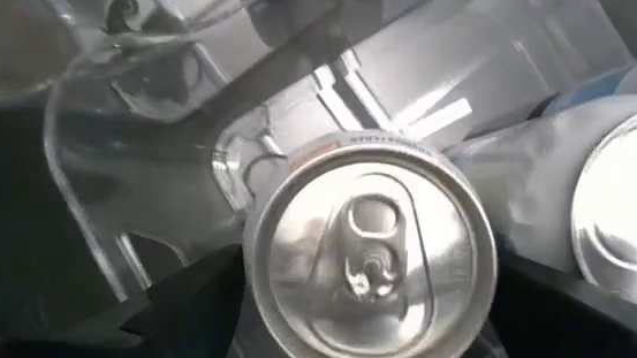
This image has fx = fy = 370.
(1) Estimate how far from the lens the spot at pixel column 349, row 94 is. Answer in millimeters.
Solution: 212 millimetres
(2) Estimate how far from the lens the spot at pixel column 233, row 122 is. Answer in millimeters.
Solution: 215 millimetres
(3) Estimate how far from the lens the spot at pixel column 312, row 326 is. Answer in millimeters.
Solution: 85 millimetres
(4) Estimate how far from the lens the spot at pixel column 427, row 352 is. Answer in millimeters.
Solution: 83 millimetres
